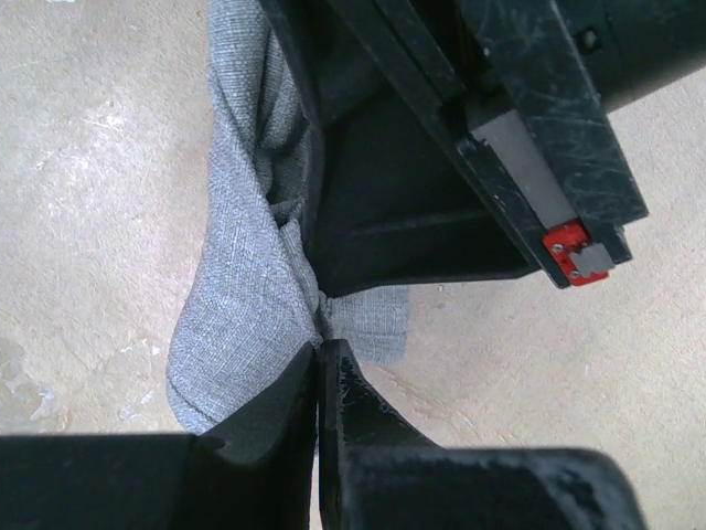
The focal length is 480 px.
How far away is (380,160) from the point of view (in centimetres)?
11.0

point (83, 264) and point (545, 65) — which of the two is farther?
point (83, 264)

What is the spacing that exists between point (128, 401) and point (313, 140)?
0.142 m

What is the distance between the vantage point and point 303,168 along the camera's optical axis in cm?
15.2

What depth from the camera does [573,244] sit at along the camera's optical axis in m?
0.093

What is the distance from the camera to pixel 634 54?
7.3 cm

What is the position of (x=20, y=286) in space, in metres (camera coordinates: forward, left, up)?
(0.170, 0.121, -0.008)

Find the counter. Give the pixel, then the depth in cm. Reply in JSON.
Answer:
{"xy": [44, 221], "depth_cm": 16.5}

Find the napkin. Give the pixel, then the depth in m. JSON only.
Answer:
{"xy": [242, 298], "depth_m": 0.146}

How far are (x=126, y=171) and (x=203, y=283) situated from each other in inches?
2.00

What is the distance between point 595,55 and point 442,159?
0.039 meters

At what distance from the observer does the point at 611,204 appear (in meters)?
0.083

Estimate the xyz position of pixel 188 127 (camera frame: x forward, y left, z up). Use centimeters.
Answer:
(16.2, 5.7, 4.7)

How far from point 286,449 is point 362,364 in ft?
0.404

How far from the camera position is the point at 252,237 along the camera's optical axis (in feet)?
0.468

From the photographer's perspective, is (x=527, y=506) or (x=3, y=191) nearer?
(x=527, y=506)

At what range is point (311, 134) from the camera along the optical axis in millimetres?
98

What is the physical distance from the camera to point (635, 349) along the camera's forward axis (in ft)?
0.667

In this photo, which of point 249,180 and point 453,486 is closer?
point 453,486
